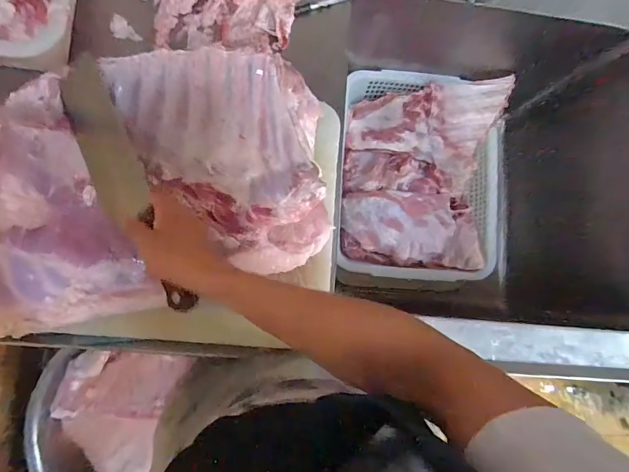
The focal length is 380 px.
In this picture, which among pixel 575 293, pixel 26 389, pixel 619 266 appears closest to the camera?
pixel 619 266

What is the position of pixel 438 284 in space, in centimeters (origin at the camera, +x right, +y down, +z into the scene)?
(26.0, 10.1, 81.7)

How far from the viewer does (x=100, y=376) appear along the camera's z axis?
42.85 inches

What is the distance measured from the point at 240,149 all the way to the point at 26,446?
1.152 meters

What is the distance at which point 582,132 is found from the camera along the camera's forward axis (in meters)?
0.887

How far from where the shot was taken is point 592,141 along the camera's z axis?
861mm

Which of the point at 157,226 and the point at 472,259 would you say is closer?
the point at 157,226

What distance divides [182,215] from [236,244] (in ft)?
0.242

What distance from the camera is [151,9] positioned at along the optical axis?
54.3cm

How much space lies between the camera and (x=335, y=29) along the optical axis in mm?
776

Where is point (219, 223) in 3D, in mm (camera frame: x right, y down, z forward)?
(-117, -15, 449)

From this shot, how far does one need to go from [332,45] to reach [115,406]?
117.2 centimetres

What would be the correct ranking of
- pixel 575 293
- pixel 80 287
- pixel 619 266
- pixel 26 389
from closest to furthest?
pixel 80 287, pixel 619 266, pixel 575 293, pixel 26 389

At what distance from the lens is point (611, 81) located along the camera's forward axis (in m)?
0.831

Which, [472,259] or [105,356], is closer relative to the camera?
[472,259]

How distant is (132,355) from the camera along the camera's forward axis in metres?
1.119

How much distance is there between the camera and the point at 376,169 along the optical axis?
0.862 metres

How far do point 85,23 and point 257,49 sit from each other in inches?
10.89

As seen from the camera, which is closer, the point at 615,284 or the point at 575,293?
the point at 615,284

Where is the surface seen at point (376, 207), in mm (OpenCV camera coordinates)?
(129, -61, 814)

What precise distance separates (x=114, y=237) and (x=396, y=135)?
25.27 inches

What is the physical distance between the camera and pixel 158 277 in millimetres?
442

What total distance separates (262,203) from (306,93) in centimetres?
16.7
